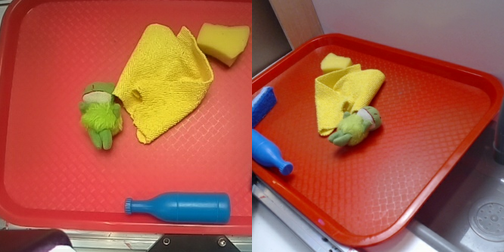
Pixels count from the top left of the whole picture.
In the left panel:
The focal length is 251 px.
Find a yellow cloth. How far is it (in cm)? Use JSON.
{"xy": [166, 84], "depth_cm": 29.4}
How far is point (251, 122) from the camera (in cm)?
29.7
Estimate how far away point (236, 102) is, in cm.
30.1
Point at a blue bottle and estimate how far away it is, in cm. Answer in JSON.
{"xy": [182, 208], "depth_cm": 26.3}
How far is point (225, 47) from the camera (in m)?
0.287
